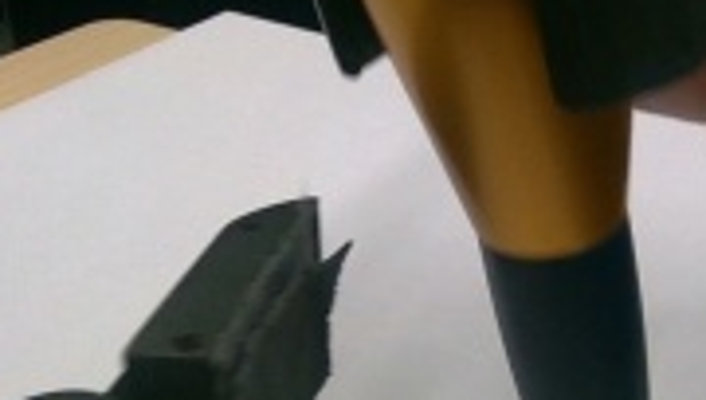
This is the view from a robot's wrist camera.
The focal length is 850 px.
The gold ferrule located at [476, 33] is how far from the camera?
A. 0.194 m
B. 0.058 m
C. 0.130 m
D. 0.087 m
B. 0.058 m
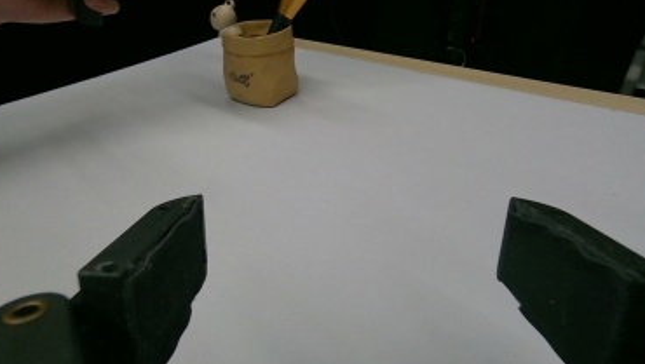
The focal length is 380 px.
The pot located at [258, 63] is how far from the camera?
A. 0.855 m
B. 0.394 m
B. 0.394 m
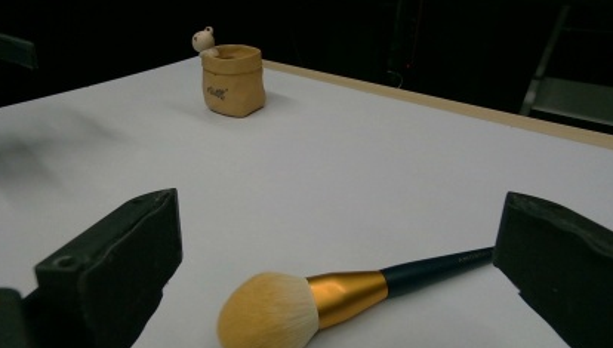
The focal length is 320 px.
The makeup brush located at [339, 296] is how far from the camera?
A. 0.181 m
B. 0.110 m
A. 0.181 m
